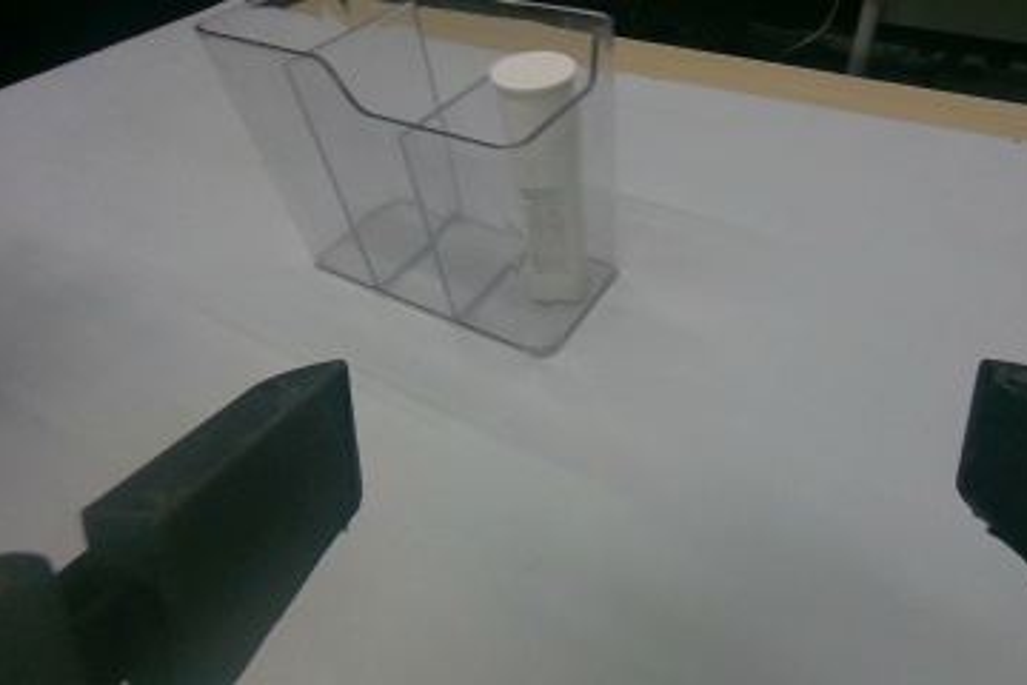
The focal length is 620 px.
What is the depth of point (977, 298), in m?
0.239
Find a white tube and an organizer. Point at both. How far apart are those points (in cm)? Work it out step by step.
White tube: pixel (529, 75), depth ≈ 19.4 cm
Organizer: pixel (315, 64), depth ≈ 18.1 cm
Difference across the image ≈ 6.1 cm
Depth difference = 19.4 - 18.1 = 1.3 cm
Total distance = sqrt(difference across the image^2 + depth difference^2) = sqrt(6.1^2 + 1.3^2) = 6.2 cm
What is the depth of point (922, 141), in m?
0.314
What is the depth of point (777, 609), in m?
0.163
